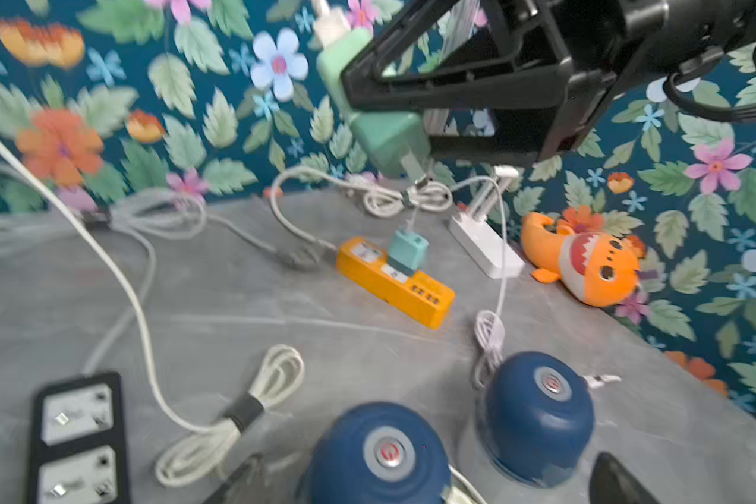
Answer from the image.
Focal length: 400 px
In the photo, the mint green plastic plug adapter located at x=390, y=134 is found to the left of the gripper.
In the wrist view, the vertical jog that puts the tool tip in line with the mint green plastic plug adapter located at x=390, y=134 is 5.6 centimetres up.
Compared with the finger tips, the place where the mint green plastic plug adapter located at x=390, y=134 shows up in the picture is higher.
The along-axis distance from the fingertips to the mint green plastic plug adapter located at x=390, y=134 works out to 9.1 centimetres.
